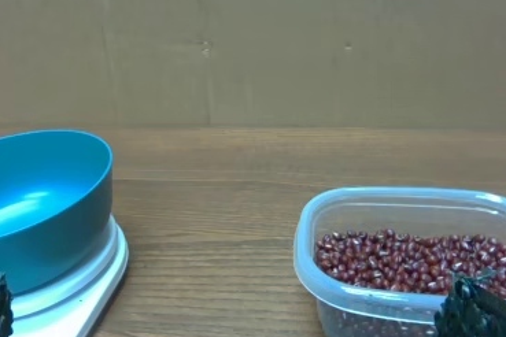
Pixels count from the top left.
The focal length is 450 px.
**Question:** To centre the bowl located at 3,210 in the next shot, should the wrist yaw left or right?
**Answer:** left

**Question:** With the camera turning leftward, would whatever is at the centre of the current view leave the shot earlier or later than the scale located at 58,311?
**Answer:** earlier

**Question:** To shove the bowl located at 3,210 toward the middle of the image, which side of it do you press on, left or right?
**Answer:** left

